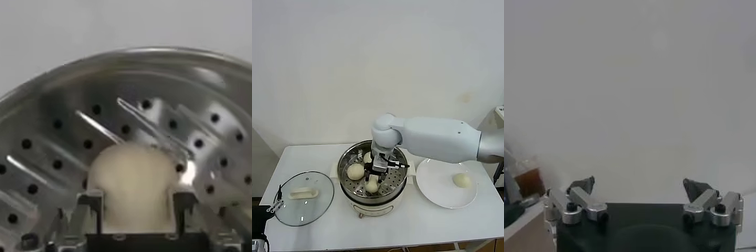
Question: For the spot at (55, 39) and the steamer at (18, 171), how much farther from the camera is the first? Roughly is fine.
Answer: 0.15 metres

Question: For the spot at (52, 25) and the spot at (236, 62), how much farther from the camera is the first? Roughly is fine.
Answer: 0.19 metres

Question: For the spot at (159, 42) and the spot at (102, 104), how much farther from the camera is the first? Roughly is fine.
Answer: 0.17 metres

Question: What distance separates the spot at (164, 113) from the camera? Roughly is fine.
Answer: 0.26 metres

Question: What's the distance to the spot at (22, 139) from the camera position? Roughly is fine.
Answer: 0.24 metres

